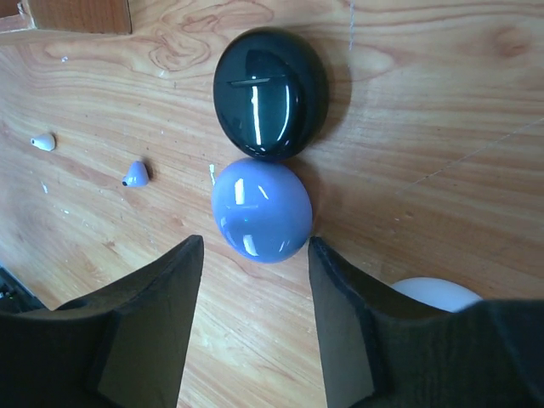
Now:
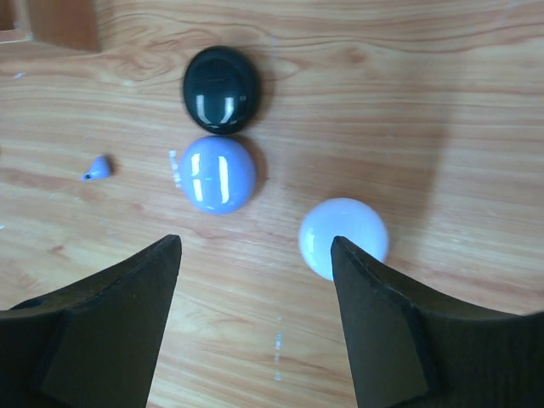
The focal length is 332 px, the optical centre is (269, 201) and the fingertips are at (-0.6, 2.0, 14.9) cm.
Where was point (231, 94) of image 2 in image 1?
[279, 106]
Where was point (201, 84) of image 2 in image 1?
[237, 88]
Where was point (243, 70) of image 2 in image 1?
[299, 68]
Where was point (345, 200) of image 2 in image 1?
[446, 282]
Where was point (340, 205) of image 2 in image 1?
[436, 286]
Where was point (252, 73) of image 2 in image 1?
[312, 72]
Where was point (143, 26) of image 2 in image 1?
out of view
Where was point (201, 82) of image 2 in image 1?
[236, 84]
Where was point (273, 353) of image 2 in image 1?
out of view
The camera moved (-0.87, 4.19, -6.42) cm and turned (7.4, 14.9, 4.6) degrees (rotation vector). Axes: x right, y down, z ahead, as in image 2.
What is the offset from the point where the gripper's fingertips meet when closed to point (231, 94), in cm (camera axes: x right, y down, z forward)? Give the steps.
Same point in image 1: (279, 106)
Lens distortion: small
Without the rotation = (279, 106) rotated by (-7.4, -14.9, -4.6) degrees = (186, 152)
Disparity in y = 152 - 94 = 58 px
Pixels from centre = 152 - 201 = -49 px
Depth = (focal length * move down - pixels from centre * move ahead) / disparity = (332 * 4.19 - (-49) * (-6.42)) / 58 = (1391.08 - 314.58) / 58 = 1076.5 / 58 = 18.6 cm
Right of the camera = (x - centre x) * depth / focal length = (231 - 269) * 18.6 / 332 = -2.1 cm
Down from the camera = (y - centre y) * depth / focal length = (94 - 201) * 18.6 / 332 = -6.0 cm
Offset = (right, down, depth) - fingertips = (-2.1, -6.0, 18.6) - (-0.6, 2.0, 14.9) = (-1.5, -8.0, 3.7) cm
Between the fingers? no
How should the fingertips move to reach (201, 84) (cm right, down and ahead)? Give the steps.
Same point in image 1: (237, 88)
Lens distortion: small
Without the rotation = (237, 88) rotated by (-7.4, -14.9, -4.6) degrees = (141, 135)
Disparity in x = 141 - 201 = -60 px
Pixels from centre = 141 - 269 = -128 px
Depth = (focal length * move right - pixels from centre * move ahead) / disparity = (332 * (-0.87) - (-128) * (-6.42)) / (-60) = (-288.84 - 821.76) / (-60) = -1110.6 / (-60) = 18.5 cm
Right of the camera = (x - centre x) * depth / focal length = (201 - 269) * 18.5 / 332 = -3.8 cm
Down from the camera = (y - centre y) * depth / focal length = (84 - 201) * 18.5 / 332 = -6.5 cm
Offset = (right, down, depth) - fingertips = (-3.8, -6.5, 18.5) - (-0.6, 2.0, 14.9) = (-3.2, -8.5, 3.6) cm
Between the fingers? no
